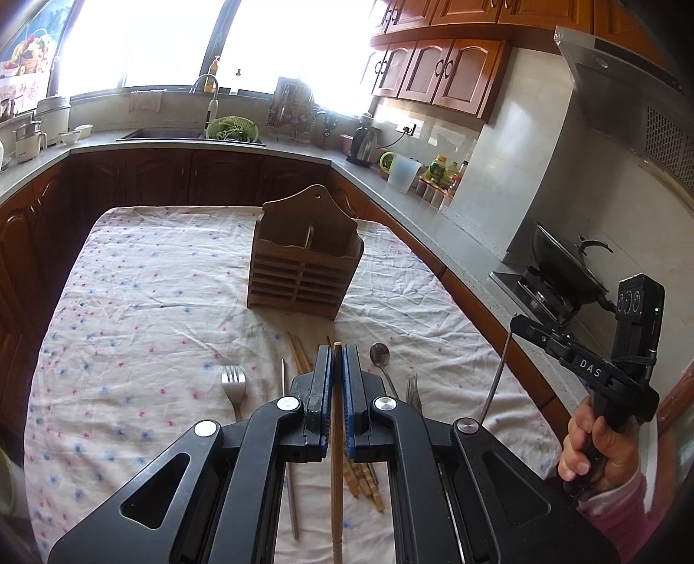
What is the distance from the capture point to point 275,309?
40.5 centimetres

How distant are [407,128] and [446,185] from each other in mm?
629

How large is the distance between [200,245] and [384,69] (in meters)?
1.608

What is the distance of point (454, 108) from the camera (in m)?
0.881

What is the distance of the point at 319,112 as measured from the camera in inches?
57.02

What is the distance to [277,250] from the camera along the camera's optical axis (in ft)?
1.121

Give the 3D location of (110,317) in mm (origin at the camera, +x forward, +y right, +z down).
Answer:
(278, -315, 46)

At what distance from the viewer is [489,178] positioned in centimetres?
84.6

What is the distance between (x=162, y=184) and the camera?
1043 mm

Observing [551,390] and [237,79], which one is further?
[237,79]

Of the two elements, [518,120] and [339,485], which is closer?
[339,485]

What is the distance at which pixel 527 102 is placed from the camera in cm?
61.2

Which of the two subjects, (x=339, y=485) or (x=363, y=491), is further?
(x=363, y=491)

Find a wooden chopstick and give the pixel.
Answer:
(335, 456)

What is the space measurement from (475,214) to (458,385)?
783 mm

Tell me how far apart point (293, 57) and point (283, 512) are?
2222mm

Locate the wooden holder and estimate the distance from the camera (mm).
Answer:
[304, 269], 363 mm

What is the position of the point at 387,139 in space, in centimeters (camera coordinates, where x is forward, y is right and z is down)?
(174.6, 39.8, -107.3)

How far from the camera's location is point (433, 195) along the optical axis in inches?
45.15
